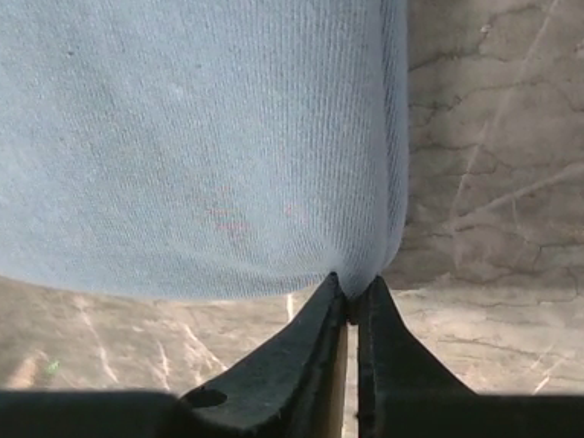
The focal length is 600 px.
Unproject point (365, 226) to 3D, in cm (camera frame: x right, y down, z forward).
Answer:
(1.5, 0.2, 12.2)

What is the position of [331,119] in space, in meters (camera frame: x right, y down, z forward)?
(0.007, -0.017, 0.103)

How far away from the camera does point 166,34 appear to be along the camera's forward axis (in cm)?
10.2

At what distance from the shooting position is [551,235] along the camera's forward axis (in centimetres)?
11.6

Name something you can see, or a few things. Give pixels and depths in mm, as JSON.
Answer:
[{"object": "teal t-shirt", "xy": [137, 49], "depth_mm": 107}]

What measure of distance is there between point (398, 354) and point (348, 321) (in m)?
0.019

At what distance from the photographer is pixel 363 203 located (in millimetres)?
117

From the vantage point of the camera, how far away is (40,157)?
0.139 metres

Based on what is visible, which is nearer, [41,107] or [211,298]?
[41,107]

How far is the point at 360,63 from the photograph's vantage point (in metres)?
0.094

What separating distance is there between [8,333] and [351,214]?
0.226 metres

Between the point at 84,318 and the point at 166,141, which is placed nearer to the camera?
the point at 166,141

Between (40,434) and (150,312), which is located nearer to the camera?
(40,434)

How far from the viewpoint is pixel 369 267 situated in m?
0.132

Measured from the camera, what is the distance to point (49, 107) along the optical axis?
0.412 ft

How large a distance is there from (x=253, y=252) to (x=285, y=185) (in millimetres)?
29

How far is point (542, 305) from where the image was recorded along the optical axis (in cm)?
13.5

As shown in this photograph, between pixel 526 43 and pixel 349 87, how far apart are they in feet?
0.094
